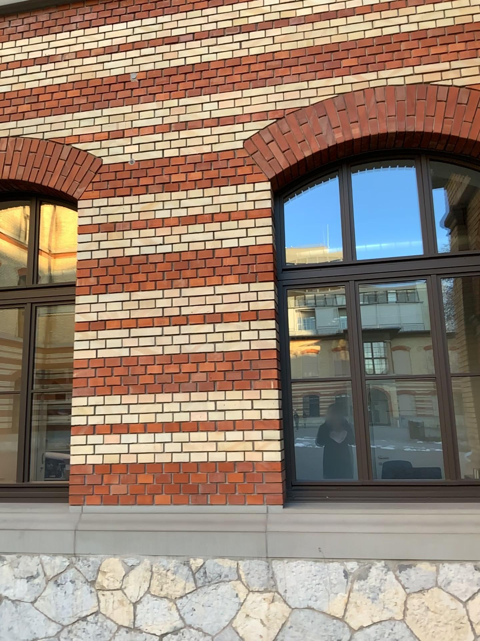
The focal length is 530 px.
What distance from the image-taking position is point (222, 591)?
3451 mm

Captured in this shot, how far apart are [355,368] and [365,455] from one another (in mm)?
624

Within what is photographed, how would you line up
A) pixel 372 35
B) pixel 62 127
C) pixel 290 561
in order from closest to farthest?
pixel 290 561 → pixel 372 35 → pixel 62 127

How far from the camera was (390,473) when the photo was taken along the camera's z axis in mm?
3752

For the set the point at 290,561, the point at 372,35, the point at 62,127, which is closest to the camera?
the point at 290,561

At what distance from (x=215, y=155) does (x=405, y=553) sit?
3.10 m

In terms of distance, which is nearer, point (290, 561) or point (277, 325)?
point (290, 561)

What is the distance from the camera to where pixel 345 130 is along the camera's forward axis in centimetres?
397

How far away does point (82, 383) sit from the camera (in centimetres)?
400

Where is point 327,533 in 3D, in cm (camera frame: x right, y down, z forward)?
(57, 141, 341)

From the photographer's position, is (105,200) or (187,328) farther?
(105,200)

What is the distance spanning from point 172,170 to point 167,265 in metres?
0.78

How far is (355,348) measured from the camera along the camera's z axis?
3.93 meters

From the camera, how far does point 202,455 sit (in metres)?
3.74

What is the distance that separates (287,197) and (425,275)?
121cm

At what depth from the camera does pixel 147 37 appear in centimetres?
445

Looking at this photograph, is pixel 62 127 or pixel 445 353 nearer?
pixel 445 353

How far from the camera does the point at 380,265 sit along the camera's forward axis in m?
3.98

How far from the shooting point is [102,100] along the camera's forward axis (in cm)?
443

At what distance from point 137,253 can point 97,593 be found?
243 cm

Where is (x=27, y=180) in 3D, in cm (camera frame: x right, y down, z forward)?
(-177, -112, 445)

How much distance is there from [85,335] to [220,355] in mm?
1077

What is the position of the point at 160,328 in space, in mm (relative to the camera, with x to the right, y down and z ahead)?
(-590, 108, 3969)
